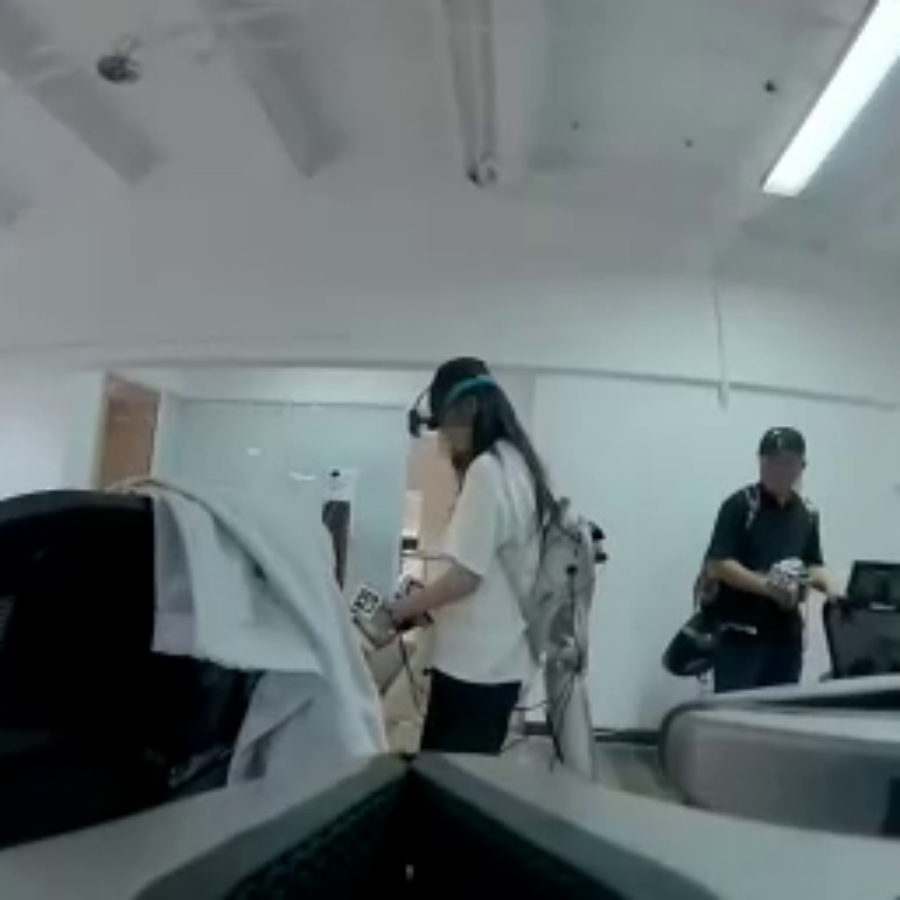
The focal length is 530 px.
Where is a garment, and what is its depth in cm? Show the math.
Position in the image: (481, 642)
Edges: (478, 682), (493, 448)
Span in pixels = sqrt((493 - 478)^2 + (682 - 448)^2) = 234 px
Physical span: about 60.1 cm
Depth = focal length * physical span / span in pixels = 530 * 60.1 / 234 = 136.1 cm
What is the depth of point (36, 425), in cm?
389.7
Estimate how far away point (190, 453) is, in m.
5.096
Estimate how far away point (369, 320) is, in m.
3.276
